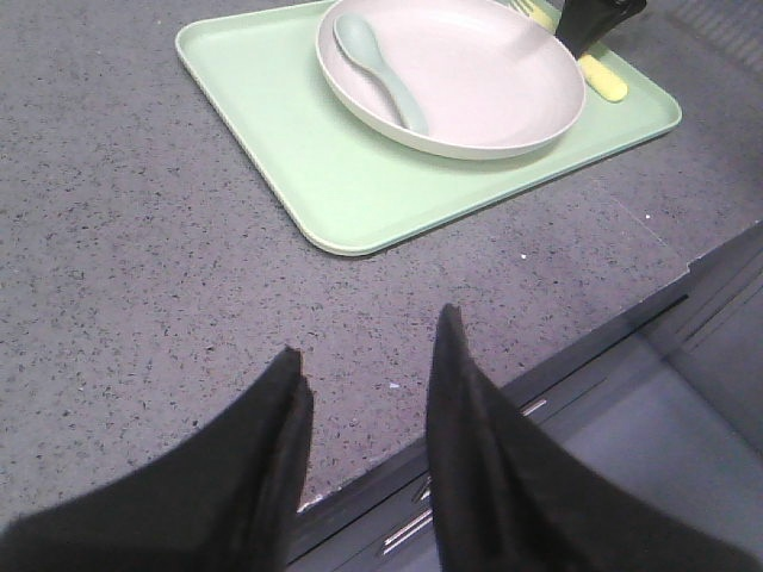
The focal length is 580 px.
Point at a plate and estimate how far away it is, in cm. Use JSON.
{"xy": [496, 86], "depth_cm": 50.9}
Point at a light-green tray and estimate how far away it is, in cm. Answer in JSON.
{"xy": [359, 191], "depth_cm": 40.5}
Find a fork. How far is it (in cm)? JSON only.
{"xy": [608, 84], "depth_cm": 53.7}
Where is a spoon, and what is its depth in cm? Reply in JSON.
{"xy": [353, 32], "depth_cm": 49.2}
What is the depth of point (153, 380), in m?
0.300
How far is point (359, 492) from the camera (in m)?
0.312
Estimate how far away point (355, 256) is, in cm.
37.1
